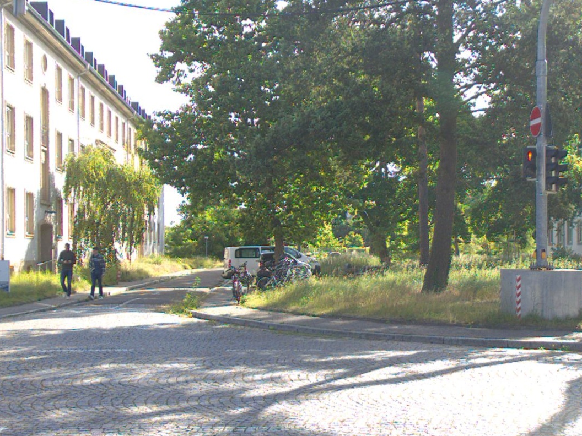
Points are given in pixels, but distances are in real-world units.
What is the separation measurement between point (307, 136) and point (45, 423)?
14897 mm

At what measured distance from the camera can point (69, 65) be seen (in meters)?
51.3

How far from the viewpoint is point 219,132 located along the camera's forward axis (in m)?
35.6

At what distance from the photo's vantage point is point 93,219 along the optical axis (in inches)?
1891

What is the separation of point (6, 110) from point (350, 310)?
2435cm

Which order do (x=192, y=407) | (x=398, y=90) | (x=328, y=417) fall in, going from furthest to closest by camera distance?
1. (x=398, y=90)
2. (x=192, y=407)
3. (x=328, y=417)

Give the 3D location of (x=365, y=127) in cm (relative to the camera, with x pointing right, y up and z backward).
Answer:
(185, 213, -2213)

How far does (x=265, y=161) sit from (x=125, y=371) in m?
10.4

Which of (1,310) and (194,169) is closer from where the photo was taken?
(1,310)

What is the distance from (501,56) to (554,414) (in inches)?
557

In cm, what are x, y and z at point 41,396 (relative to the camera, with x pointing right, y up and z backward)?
(-267, -183, -956)

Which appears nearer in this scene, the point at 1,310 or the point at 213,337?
the point at 213,337

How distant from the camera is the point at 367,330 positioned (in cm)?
1725

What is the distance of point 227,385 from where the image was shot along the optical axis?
10161 mm

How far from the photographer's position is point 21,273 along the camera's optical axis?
35697mm

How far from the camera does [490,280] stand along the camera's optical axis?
25587mm

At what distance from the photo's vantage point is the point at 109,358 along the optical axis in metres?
12.9

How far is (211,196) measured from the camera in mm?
36750

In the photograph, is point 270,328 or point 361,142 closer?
point 270,328

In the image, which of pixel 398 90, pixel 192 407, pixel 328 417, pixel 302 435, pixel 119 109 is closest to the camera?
pixel 302 435

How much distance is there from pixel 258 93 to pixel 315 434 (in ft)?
93.9

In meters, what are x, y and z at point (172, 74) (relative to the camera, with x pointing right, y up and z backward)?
(-5.30, 6.13, -40.18)

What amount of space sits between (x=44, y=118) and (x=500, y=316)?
34147mm
